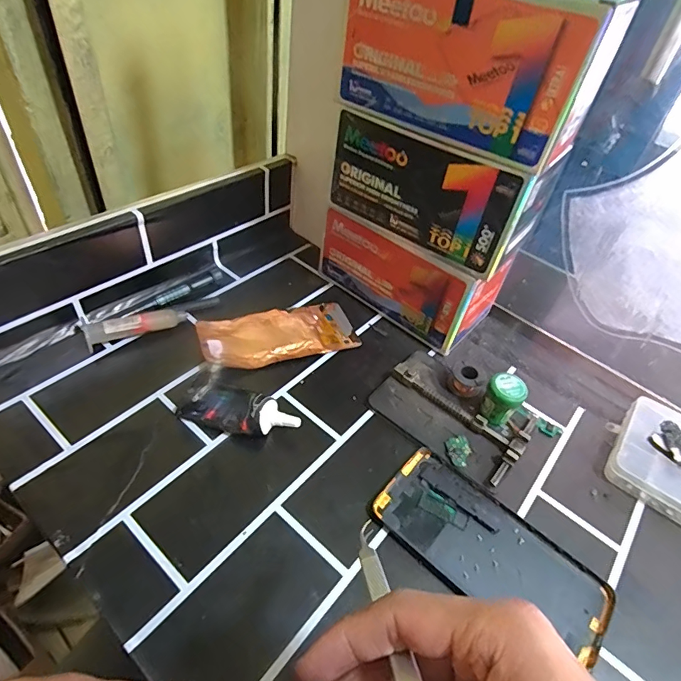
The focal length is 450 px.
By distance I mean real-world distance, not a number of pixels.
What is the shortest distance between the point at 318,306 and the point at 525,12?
29.8cm

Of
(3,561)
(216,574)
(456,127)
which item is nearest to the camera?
(216,574)

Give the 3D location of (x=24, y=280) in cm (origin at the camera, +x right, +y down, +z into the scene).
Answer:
(-25.2, -4.8, 35.7)

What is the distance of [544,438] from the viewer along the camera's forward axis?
395mm

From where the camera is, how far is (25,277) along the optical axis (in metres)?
0.356

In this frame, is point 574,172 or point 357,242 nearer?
point 574,172

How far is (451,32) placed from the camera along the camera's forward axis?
29.3 centimetres

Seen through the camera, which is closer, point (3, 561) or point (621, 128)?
point (621, 128)

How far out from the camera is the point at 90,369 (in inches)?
15.41

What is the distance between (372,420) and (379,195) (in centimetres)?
19.9

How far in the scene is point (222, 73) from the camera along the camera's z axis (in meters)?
0.842

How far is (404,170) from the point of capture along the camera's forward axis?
1.211 ft

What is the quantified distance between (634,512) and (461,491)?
14.3 centimetres

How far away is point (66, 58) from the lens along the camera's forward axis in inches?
23.78

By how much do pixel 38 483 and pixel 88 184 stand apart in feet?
1.993

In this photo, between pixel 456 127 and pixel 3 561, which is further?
pixel 3 561

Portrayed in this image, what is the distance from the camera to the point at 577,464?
381 millimetres

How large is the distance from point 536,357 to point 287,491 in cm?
29.0

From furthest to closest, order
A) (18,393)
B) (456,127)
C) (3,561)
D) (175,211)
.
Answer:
(3,561)
(175,211)
(18,393)
(456,127)

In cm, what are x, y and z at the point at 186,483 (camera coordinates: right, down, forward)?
(-11.4, 10.6, 33.2)

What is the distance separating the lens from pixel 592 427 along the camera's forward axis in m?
0.409

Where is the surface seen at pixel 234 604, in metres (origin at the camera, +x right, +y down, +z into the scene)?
(-0.068, 0.169, 0.286)

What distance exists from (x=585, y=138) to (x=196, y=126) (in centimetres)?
72.5
